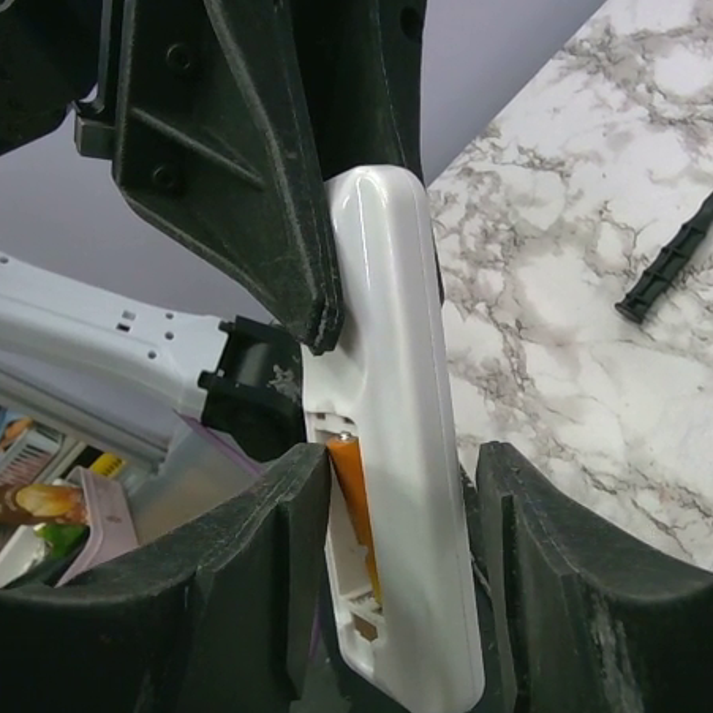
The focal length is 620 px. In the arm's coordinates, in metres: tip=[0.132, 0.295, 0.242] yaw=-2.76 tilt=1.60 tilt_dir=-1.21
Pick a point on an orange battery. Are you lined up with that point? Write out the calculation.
Orange battery: pixel (342, 448)
Where the gripper would land if lowered vertically: (404, 458)
Error right in the picture ≈ -0.009 m
Error up in the picture ≈ -0.001 m
Picture right, in the arm's axes = (cos(yaw), sin(yaw)) = (cos(-2.76), sin(-2.76)) = (-0.928, -0.372)
Picture up, in the arm's axes = (-sin(yaw), cos(yaw)) = (0.372, -0.928)
Move = error right · picture right + error up · picture up = -0.009 · (-0.928, -0.372) + (-0.001) · (0.372, -0.928) = (0.008, 0.004) m
Goal = tip + move = (0.132, 0.295) + (0.008, 0.004) = (0.140, 0.299) m
Length of the move = √(0.008² + 0.004²) = 0.009 m
Lined up (within 0.02 m)? 0.009 < 0.02, so yes
